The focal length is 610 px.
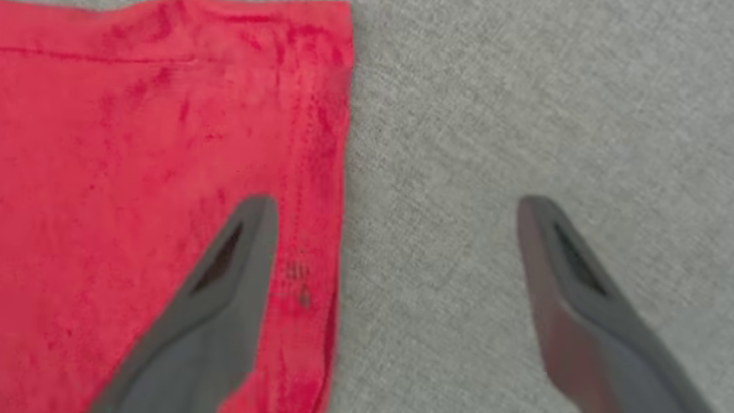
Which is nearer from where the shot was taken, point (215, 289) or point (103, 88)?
point (215, 289)

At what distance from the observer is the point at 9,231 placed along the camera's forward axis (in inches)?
7.16

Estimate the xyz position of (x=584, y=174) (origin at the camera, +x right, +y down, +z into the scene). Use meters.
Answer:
(0.070, -0.010, 0.193)

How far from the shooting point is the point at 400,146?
187 mm

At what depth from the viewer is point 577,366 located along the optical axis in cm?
8.0

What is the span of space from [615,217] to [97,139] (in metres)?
0.163

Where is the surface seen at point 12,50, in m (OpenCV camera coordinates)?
(-0.102, -0.046, 0.176)

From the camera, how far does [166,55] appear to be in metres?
0.178

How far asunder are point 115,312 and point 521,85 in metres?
0.142

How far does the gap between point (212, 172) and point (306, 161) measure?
0.092 ft

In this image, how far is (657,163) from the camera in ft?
0.640

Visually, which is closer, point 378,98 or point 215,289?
point 215,289

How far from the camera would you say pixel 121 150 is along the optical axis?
0.593ft

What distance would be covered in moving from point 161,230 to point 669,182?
162 millimetres

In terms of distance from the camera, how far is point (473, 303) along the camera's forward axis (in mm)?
196

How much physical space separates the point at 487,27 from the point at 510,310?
0.091 meters

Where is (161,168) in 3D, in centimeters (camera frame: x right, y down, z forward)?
(-6.1, -1.2, 18.2)

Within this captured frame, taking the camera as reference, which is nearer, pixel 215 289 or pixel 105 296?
pixel 215 289

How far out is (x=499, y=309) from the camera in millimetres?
197

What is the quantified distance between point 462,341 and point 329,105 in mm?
87

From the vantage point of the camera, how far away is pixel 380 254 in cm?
19.1
